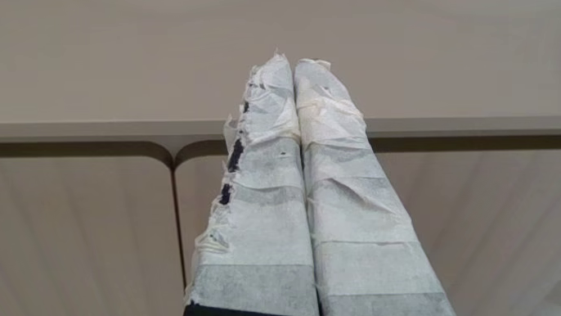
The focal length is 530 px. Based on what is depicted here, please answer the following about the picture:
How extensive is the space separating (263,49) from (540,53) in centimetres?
22.9

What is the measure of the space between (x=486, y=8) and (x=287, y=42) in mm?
193

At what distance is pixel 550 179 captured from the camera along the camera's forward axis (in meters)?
0.44

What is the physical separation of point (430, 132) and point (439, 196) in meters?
0.07

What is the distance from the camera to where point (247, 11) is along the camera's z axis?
0.44 meters

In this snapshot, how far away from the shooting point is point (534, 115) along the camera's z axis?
0.39 m

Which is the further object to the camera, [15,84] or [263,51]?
[263,51]

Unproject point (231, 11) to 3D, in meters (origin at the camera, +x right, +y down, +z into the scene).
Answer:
(-0.042, -0.124, 0.438)

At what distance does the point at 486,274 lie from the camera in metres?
0.57

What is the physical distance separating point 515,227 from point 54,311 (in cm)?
44.1

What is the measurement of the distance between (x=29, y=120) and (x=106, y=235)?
0.12m

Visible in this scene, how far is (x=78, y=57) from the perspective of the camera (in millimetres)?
381

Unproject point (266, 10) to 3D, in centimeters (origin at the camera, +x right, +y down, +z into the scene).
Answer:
(-1.2, -12.6, 44.3)

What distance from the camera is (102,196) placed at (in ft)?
1.25

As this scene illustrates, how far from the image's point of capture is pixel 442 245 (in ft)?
1.67

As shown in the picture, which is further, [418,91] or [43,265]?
[43,265]

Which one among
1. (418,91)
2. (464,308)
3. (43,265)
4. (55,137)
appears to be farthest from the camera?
(464,308)

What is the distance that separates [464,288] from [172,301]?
308 millimetres

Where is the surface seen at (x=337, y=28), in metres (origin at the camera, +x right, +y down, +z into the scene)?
(0.047, -0.108, 0.437)

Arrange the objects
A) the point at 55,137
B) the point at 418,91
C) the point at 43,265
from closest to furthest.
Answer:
the point at 55,137
the point at 418,91
the point at 43,265

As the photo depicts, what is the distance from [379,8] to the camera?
46.1 centimetres

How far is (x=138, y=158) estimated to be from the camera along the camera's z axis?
0.35 metres

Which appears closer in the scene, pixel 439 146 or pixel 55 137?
pixel 55 137
